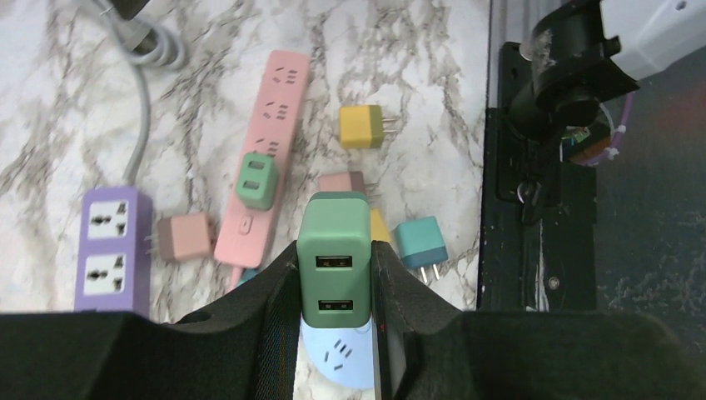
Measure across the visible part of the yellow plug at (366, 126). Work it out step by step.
Physical size ~ 4.4 cm
Opposite edges: (366, 105), (366, 147)
Size in pixels = 147 - 105 = 42 px
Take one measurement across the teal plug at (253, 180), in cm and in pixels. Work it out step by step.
Physical size ~ 3.3 cm
Opposite edges: (238, 177), (276, 185)
Size in pixels = sqrt((276 - 238)**2 + (185 - 177)**2) = 39 px
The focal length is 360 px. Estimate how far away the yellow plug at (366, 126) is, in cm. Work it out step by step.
Depth = focal length * physical size / size in pixels = 360 * 4.4 / 42 = 37.7 cm
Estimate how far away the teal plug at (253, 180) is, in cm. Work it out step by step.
Depth = focal length * physical size / size in pixels = 360 * 3.3 / 39 = 30.5 cm
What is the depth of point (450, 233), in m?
0.380
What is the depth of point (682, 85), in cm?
44.4
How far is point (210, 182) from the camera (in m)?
0.374
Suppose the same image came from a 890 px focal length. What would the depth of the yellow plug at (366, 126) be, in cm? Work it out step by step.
Depth = focal length * physical size / size in pixels = 890 * 4.4 / 42 = 93.2 cm
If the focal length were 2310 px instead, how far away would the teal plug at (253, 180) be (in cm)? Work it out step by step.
Depth = focal length * physical size / size in pixels = 2310 * 3.3 / 39 = 195.5 cm
